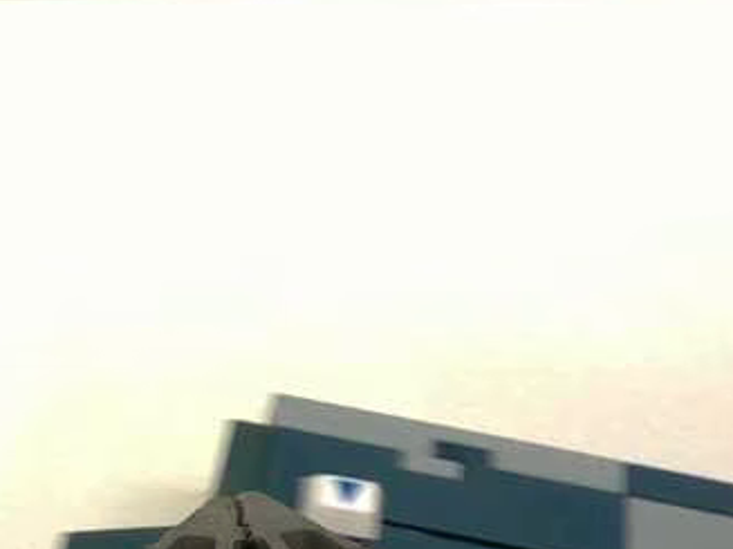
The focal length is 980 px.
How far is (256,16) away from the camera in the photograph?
471 millimetres

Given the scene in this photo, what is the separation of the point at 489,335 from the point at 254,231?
103mm

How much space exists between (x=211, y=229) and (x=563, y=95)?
0.605ft

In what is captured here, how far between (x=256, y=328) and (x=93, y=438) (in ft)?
0.257

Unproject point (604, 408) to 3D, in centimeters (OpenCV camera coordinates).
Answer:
(8.9, 5.3, 39.4)

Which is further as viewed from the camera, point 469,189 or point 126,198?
point 469,189

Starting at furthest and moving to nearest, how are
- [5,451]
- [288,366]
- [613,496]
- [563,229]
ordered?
[563,229]
[288,366]
[5,451]
[613,496]

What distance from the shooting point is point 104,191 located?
0.398 metres

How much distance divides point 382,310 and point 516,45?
17.0 centimetres

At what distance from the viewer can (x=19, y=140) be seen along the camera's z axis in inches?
15.84

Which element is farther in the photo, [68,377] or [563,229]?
[563,229]

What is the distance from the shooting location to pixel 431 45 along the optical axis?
0.484 metres

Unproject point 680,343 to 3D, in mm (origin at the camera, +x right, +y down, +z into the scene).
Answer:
(123, 29, 419)

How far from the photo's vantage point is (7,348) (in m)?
0.348

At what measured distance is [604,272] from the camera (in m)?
0.431

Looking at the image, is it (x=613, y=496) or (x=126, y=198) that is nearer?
(x=613, y=496)

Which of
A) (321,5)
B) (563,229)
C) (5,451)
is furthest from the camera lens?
(321,5)

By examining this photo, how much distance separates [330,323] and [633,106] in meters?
0.194

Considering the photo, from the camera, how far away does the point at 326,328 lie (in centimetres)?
38.5

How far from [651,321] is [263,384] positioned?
16.3cm

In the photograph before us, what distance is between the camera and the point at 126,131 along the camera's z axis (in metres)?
0.417

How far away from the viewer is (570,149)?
1.527 feet

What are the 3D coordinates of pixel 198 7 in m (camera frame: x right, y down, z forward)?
(-0.080, -0.126, 0.467)
